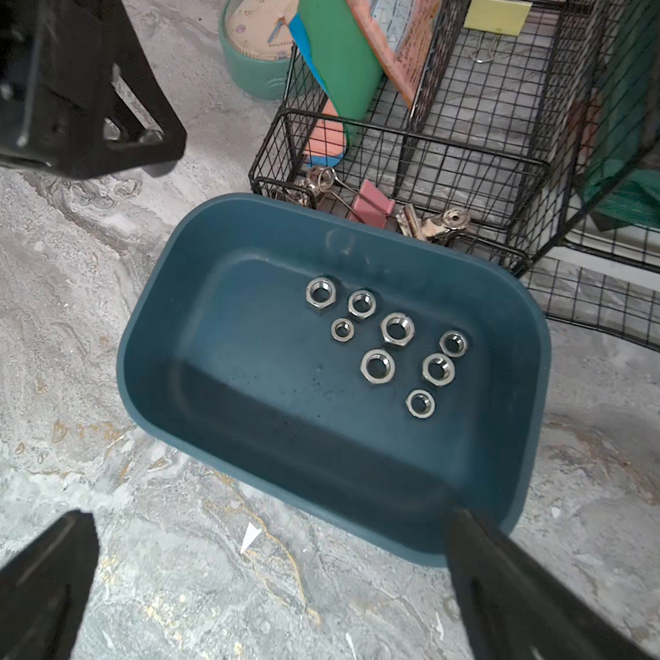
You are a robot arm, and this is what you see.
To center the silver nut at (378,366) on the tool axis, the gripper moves 3 in to the right and 3 in down.
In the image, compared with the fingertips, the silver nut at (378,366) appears higher.
